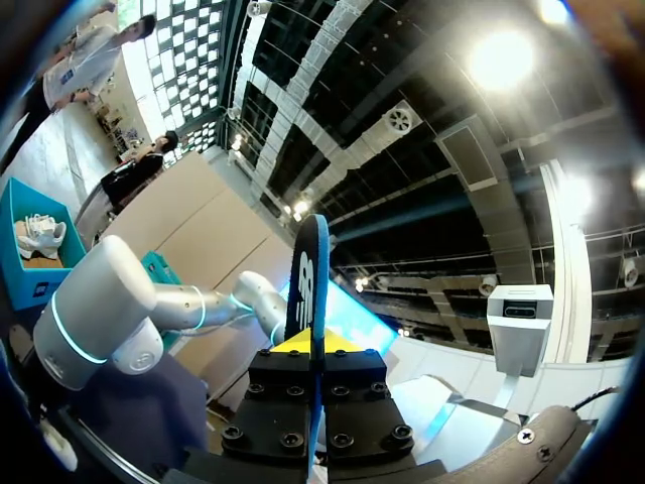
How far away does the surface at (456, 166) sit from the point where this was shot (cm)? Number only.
309.3
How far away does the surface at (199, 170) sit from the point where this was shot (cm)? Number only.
208.6
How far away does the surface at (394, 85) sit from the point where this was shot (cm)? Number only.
279.1
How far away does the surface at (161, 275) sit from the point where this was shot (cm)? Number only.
129.0
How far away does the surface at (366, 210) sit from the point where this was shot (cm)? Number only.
555.8
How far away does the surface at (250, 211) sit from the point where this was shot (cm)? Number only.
217.2
